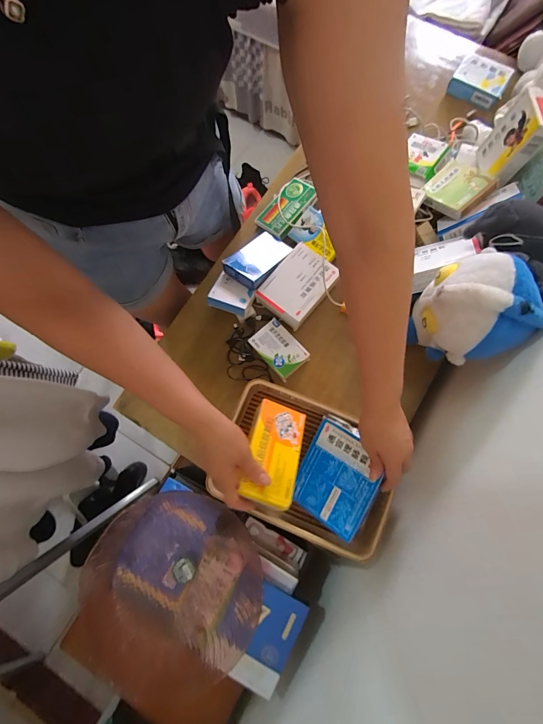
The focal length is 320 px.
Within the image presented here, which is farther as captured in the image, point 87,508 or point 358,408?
point 87,508

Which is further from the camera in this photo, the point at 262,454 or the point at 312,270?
the point at 312,270

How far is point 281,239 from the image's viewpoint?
658 millimetres

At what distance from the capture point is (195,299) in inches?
26.11

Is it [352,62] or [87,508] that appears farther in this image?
[87,508]

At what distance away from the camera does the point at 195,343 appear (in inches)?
24.97

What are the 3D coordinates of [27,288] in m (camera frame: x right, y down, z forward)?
(-0.219, -0.066, 0.291)

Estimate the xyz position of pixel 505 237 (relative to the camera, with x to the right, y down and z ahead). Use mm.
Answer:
(348, -185, 483)

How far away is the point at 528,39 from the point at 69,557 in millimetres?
1848

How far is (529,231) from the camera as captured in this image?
0.468 meters

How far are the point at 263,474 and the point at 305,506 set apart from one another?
0.134 metres

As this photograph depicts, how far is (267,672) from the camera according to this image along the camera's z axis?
485mm

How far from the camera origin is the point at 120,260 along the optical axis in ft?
1.743

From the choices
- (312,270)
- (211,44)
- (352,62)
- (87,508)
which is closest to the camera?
(352,62)

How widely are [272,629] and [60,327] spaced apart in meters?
0.522

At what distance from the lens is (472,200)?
1.911ft

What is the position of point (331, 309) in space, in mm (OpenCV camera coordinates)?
(119, -104, 639)

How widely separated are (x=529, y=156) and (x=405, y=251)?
1.517 ft

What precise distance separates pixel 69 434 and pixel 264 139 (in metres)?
1.460

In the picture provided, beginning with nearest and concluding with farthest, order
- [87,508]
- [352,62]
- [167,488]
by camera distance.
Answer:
1. [352,62]
2. [167,488]
3. [87,508]

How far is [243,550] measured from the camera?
516 millimetres

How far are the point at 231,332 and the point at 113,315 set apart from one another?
29.0 cm

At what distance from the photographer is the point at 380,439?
420mm
